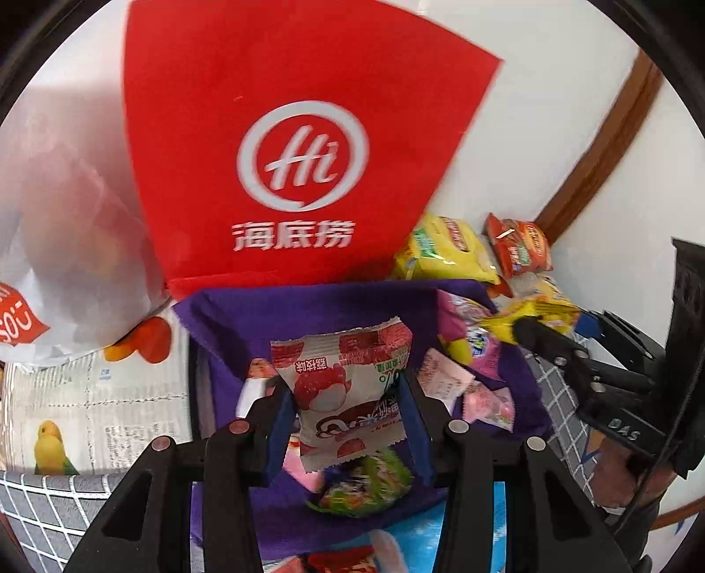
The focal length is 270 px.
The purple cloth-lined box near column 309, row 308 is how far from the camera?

Looks like 0.256 m.

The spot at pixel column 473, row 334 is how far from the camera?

Looks like 0.231 m.

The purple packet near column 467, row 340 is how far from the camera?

Looks like 0.231 m.

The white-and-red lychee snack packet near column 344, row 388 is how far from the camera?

Looks like 0.106 m.

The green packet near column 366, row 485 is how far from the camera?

Looks like 0.150 m.

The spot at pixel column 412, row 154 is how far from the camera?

Looks like 0.170 m.

